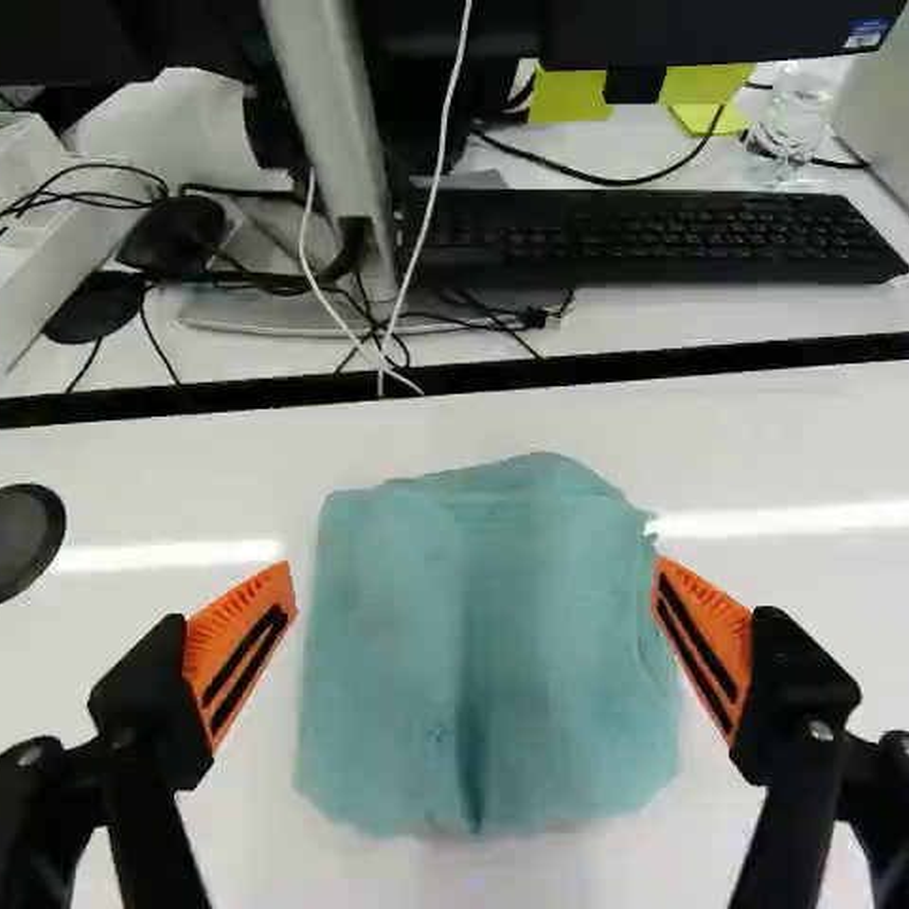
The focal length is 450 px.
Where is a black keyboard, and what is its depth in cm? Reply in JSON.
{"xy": [495, 237], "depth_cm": 38.8}
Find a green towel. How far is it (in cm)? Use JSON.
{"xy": [489, 677], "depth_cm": 24.3}
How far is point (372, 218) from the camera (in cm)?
31.9
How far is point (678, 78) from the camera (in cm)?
36.4
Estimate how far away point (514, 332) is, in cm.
38.1
